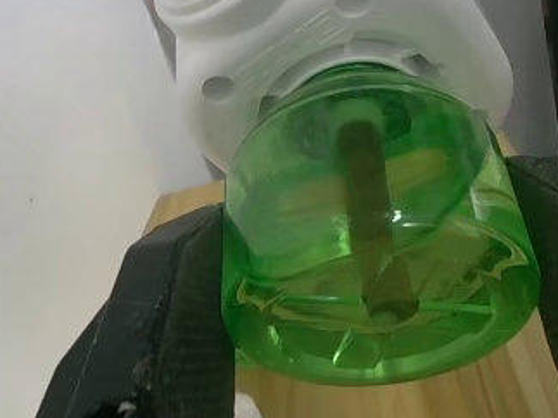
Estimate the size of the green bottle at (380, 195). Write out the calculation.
Actual size ≈ 4.6 cm
Endpoints: (380, 68), (380, 382)
Size in the image = 382 - 68 = 314 px
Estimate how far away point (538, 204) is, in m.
0.087
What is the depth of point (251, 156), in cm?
10.0
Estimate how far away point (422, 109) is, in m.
0.098
